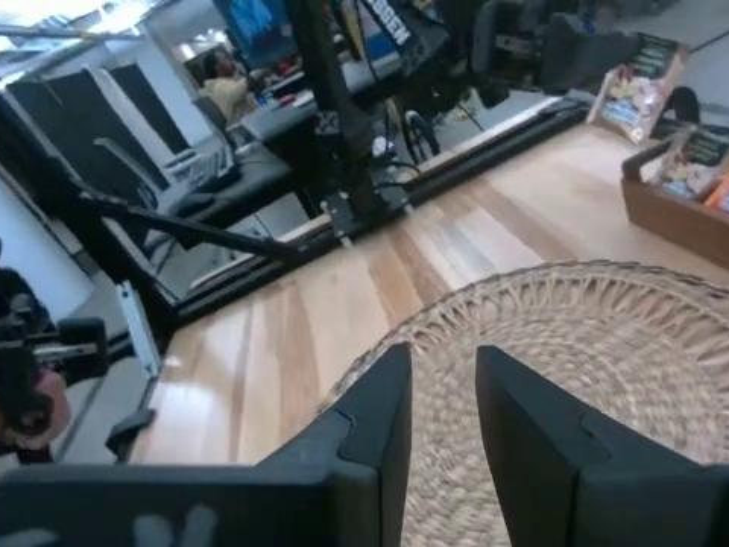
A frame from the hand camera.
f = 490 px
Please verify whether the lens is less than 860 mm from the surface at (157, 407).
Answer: yes
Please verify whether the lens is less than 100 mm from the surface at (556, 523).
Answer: yes
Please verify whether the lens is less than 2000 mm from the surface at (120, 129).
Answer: no
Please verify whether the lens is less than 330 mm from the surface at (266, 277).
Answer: no
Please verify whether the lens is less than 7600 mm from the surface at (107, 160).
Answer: yes
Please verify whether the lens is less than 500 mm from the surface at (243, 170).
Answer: no
